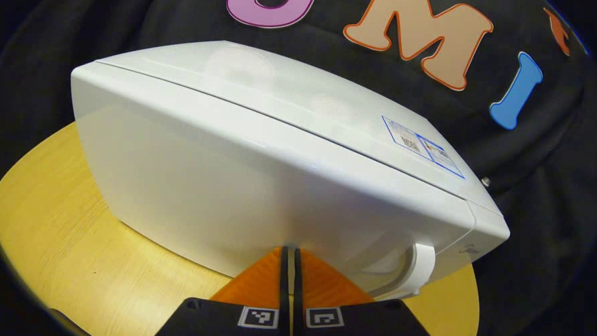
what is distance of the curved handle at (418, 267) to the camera 0.103m
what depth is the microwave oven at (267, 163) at 0.090m
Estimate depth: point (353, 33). 0.404m
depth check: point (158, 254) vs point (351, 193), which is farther point (158, 254)
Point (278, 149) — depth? 0.087m
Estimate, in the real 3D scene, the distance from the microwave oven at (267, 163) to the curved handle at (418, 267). 0.112m
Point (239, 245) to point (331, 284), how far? 0.078m
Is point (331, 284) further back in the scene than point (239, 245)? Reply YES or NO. NO
